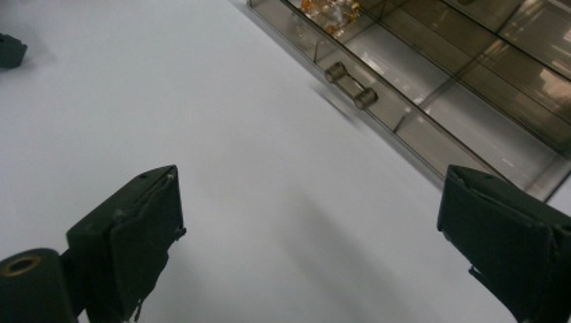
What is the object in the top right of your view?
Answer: It is a see-through plastic container with compartments.
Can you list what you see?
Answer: Clear container with a handle, shiny amber-coloured items, white surface, dark gripper fingers, small dark object
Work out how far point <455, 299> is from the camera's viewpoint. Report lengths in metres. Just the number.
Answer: 0.141
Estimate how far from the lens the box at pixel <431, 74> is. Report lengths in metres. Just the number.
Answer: 0.200
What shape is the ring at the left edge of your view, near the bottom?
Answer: Round
